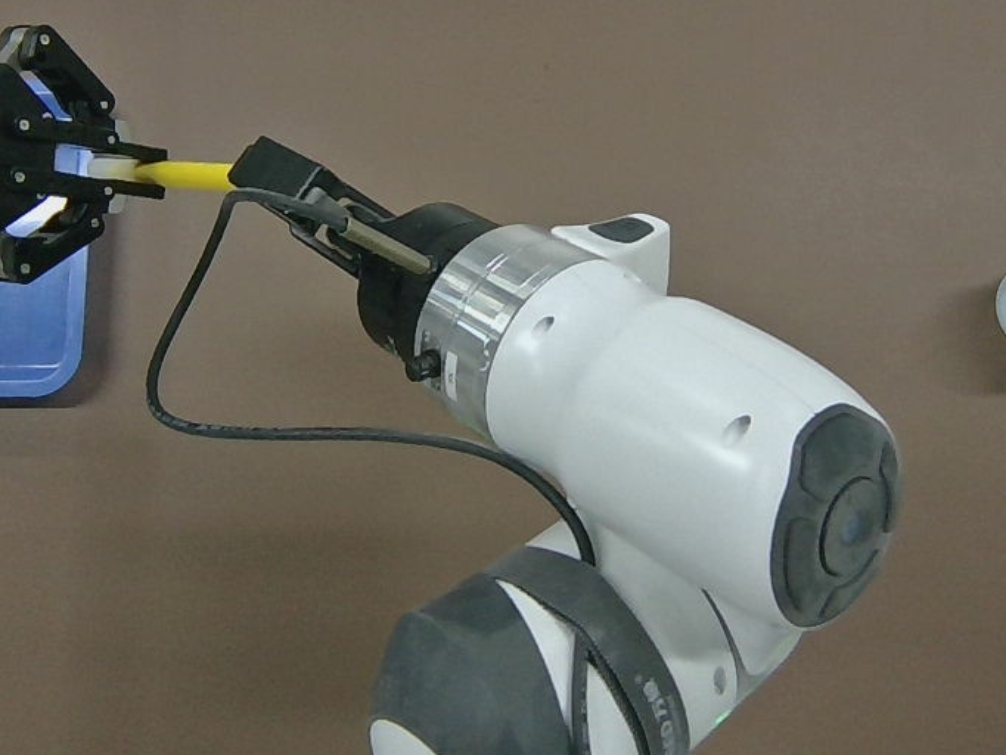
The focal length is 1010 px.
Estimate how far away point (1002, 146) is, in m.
0.896
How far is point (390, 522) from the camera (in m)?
0.848
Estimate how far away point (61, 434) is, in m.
0.849
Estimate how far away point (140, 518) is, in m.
0.846
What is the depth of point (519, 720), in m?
0.322
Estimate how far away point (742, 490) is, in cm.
30.5
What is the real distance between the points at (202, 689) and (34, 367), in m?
0.300
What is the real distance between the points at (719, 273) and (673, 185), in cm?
8.7
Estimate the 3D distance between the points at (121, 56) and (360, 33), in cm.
21.1
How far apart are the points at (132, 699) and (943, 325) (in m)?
0.750
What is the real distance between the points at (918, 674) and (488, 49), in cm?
64.6
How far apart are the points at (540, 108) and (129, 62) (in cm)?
36.7
